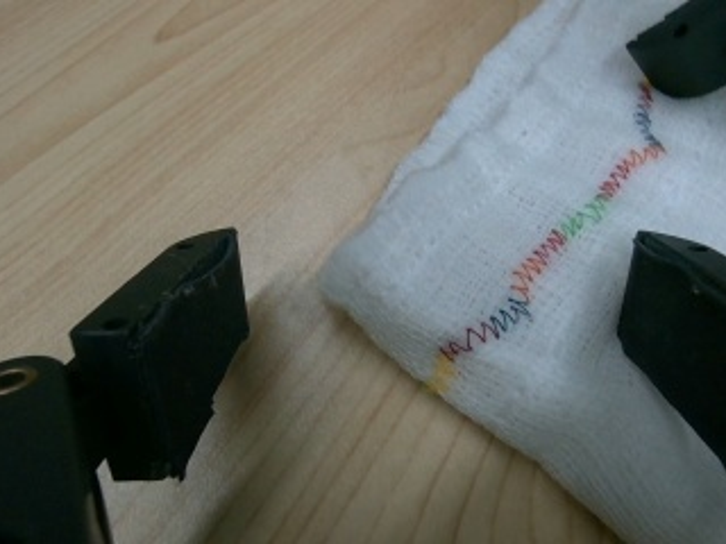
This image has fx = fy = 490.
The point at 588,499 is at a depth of 8.5 cm.
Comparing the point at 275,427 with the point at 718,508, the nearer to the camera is the point at 718,508.
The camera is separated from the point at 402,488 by 9.1 cm.
